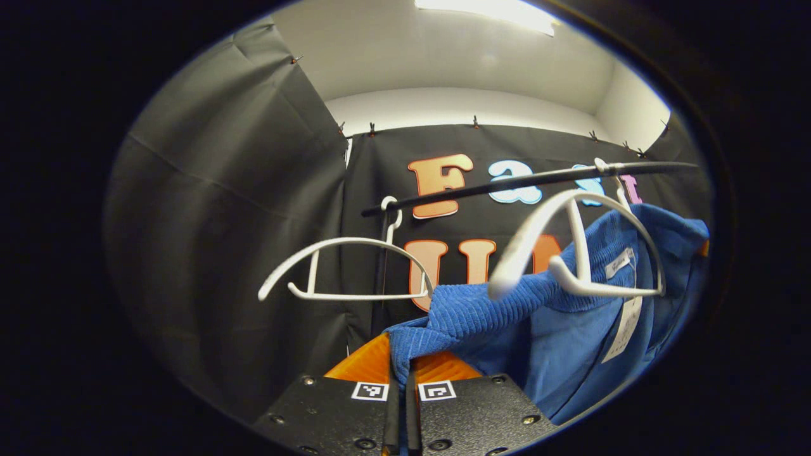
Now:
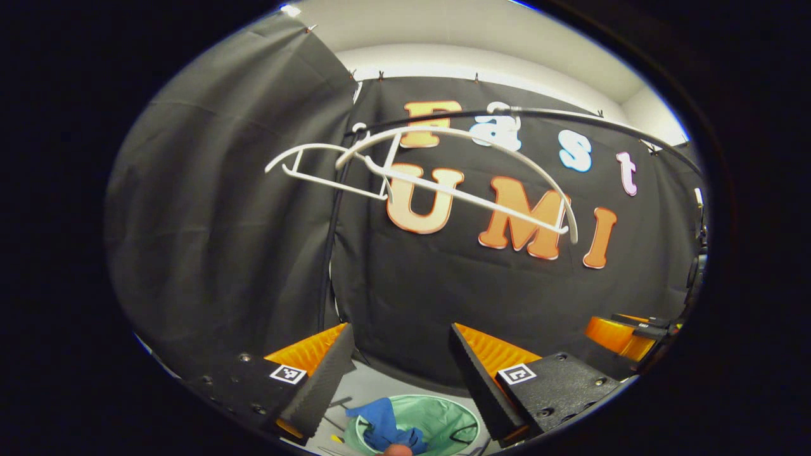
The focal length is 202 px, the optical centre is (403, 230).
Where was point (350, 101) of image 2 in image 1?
[342, 164]
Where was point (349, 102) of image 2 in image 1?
[341, 166]
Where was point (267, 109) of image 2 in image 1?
[247, 172]
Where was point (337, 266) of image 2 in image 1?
hidden
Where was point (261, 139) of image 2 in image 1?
[243, 215]
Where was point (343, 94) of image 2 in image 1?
[334, 154]
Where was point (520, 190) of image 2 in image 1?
[554, 247]
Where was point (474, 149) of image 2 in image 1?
[495, 209]
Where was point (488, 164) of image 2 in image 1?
[514, 223]
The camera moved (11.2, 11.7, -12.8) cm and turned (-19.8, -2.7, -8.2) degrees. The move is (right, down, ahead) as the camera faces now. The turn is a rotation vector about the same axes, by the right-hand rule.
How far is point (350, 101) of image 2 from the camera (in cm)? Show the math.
Match in image 1: (342, 164)
Lens distortion: too large to triangulate
Estimated depth ~ 86.4 cm
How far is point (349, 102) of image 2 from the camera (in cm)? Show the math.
Match in image 1: (341, 166)
Lens distortion: too large to triangulate
Estimated depth ~ 86.2 cm
